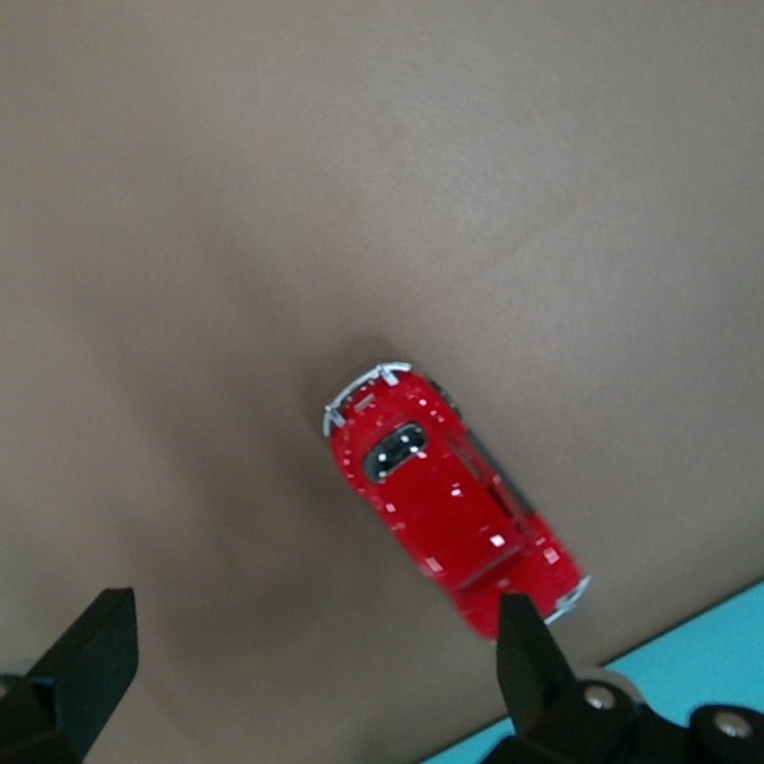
Is the toy seen at <408, 452> less than 0.1 m from where the fingers end?
Options: No | Yes
-> Yes
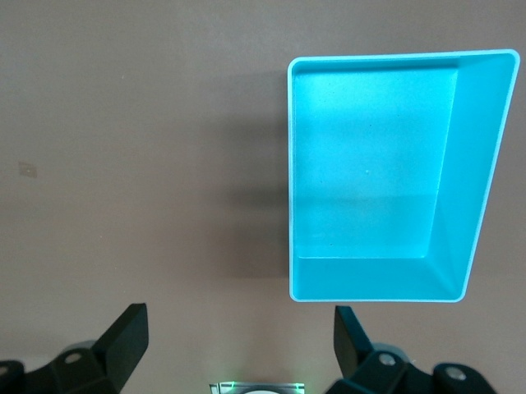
Is the blue box seen at <395, 135> less than 0.2 m from where the fingers end?
Options: Yes | No
-> No
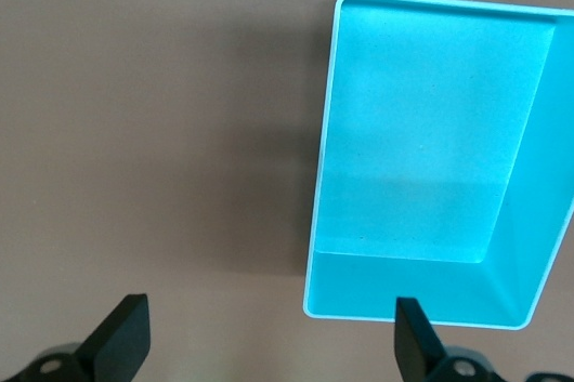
Is the blue box seen at <468, 109> less than 0.5 m from where the fingers end?
Options: Yes | No
-> Yes
